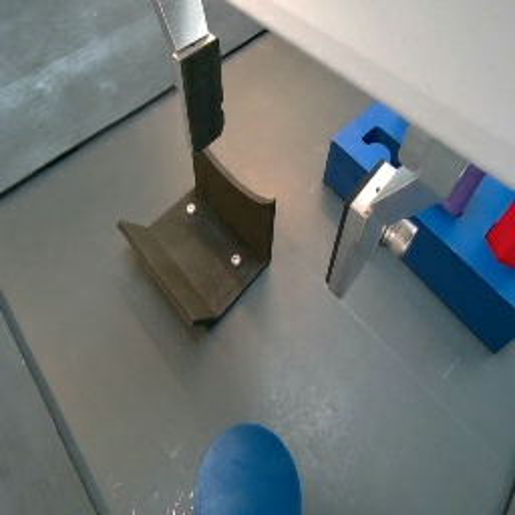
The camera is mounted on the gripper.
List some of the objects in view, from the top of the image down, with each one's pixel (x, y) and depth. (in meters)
1. purple peg: [469, 182]; 0.287 m
2. red plastic part: [501, 236]; 0.285 m
3. black plastic bracket: [212, 244]; 0.346 m
4. blue block: [453, 258]; 0.297 m
5. blue oval object: [248, 469]; 0.120 m

